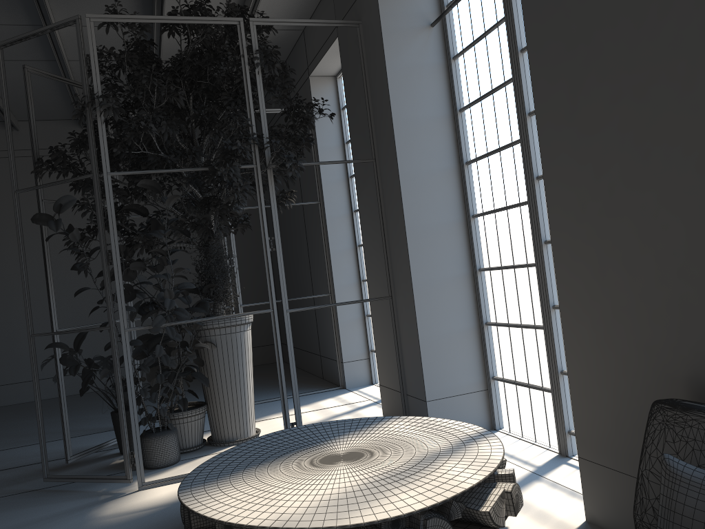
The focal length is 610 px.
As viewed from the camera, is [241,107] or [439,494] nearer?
[439,494]

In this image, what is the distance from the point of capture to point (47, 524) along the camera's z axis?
3.84 meters

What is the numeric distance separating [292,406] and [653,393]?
15.1 feet

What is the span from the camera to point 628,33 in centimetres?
242

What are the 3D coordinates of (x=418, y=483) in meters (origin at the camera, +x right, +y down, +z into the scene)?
(0.30, 0.98, 2.73)

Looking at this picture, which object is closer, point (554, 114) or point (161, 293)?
point (554, 114)

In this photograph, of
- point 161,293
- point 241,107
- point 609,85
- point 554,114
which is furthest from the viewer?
point 241,107

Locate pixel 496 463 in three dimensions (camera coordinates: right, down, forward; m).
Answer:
(0.67, 0.94, 2.87)

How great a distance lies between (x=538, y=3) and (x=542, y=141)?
2.13ft

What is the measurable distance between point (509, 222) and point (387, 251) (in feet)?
3.54

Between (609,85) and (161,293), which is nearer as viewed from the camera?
(609,85)

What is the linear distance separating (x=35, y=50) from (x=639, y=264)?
7042mm

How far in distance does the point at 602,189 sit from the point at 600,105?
0.36 meters

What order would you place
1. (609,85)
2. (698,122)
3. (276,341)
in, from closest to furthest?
(698,122)
(609,85)
(276,341)

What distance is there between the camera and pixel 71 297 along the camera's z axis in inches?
377

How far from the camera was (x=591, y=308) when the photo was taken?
9.18 feet

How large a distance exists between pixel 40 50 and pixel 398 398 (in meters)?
5.68

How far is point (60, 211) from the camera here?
13.8 ft

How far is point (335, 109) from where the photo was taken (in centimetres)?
741

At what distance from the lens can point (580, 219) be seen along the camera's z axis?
280cm

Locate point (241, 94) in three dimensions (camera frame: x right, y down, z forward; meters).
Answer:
(-0.94, -1.46, 5.22)

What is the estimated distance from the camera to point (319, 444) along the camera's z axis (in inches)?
140

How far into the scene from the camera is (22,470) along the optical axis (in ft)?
17.3
